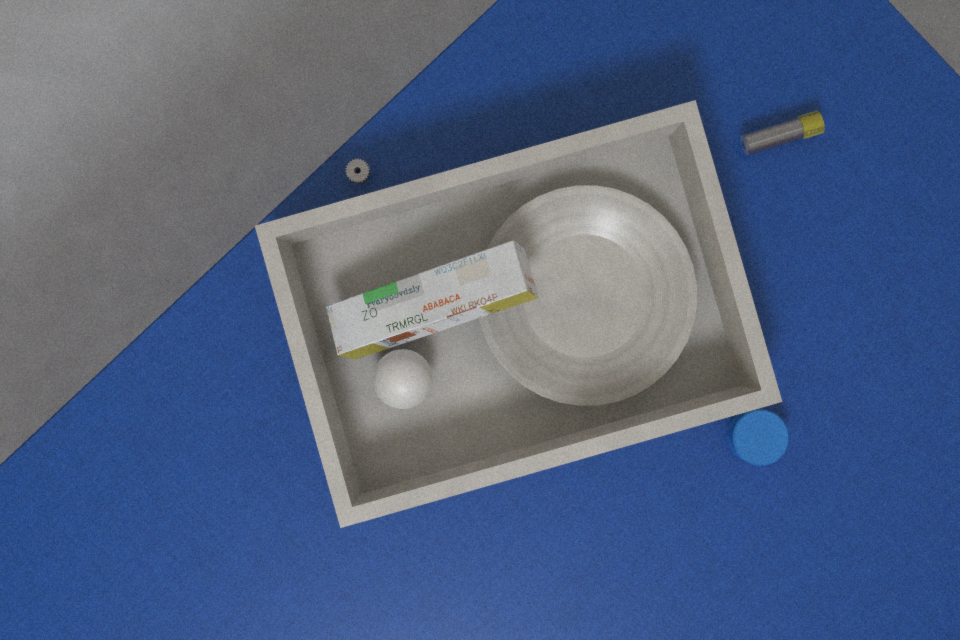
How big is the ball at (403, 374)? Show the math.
Real size ≈ 5.0 cm
Edge pixels: (403, 349), (403, 408)
Apparent size = 408 - 349 = 59 px
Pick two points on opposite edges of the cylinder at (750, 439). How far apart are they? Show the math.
Real size ≈ 5.2 cm
Edge pixels: (730, 445), (787, 429)
Apparent size = sqrt((787 - 730)^2 + (445 - 429)^2) = 59 px
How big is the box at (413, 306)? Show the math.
Real size ≈ 17.8 cm
Edge pixels: (332, 334), (529, 267)
Apparent size = sqrt((529 - 332)^2 + (334 - 267)^2) = 208 px
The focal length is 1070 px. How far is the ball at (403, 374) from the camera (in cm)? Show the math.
Depth = focal length * real size / apparent size = 1070 * 5.0 / 59 = 90.7 cm
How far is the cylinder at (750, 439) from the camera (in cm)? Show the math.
Depth = focal length * real size / apparent size = 1070 * 5.2 / 59 = 94.3 cm
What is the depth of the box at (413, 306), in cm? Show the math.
Depth = focal length * real size / apparent size = 1070 * 17.8 / 208 = 91.6 cm
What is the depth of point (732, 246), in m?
0.89
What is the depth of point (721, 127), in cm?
96.2
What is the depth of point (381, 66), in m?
1.63
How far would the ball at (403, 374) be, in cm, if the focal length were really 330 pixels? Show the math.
Depth = focal length * real size / apparent size = 330 * 5.0 / 59 = 28.0 cm
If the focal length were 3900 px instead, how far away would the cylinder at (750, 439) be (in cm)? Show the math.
Depth = focal length * real size / apparent size = 3900 * 5.2 / 59 = 343.7 cm
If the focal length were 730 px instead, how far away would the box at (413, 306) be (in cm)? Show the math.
Depth = focal length * real size / apparent size = 730 * 17.8 / 208 = 62.5 cm
